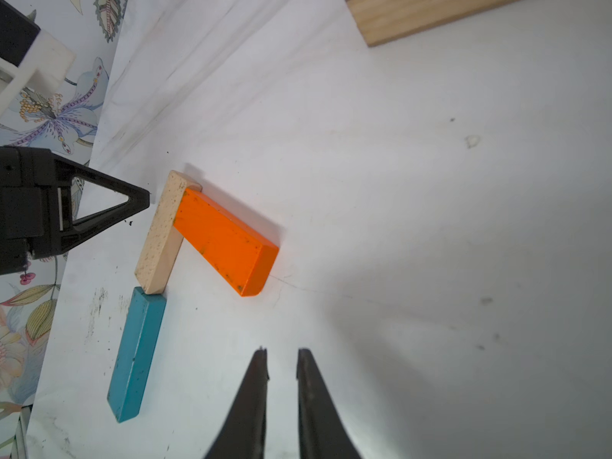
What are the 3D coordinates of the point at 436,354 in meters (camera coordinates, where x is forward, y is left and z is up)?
(0.095, -0.044, -0.040)

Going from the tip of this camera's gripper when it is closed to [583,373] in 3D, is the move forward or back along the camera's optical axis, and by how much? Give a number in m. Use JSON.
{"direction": "back", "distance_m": 0.019}

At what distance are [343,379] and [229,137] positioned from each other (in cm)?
15.2

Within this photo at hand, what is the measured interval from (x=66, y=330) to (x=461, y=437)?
17.24 inches

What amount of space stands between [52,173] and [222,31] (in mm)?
160

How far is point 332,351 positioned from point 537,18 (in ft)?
0.441

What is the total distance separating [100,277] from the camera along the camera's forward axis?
10.84 inches

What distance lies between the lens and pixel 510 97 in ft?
0.304

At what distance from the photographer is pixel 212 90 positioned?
0.642ft

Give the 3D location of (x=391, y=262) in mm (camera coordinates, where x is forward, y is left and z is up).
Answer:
(107, -33, -12)

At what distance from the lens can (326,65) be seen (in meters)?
0.137

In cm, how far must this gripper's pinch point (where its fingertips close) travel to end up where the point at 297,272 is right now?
4.4

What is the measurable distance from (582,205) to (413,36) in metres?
0.085

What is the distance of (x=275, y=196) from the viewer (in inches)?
5.67

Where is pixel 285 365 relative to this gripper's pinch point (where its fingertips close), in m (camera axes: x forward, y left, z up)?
(0.030, 0.001, -0.015)

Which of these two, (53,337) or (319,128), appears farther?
(53,337)

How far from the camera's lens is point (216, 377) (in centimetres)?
15.1

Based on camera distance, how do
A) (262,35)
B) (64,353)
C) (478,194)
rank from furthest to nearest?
(64,353) → (262,35) → (478,194)

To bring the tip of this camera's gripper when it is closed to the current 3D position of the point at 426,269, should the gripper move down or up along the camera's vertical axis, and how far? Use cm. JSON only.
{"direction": "up", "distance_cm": 3.4}

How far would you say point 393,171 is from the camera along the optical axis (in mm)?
110

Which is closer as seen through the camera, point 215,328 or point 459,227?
point 459,227

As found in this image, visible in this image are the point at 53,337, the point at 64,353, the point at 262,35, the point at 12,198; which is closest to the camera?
the point at 12,198

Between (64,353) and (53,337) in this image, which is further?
(53,337)

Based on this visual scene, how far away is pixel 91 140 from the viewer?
1.335 feet

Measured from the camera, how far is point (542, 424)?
0.265 ft

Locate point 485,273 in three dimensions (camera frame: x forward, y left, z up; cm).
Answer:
(9.1, -5.8, -1.3)

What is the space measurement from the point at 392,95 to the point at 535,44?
0.148 ft
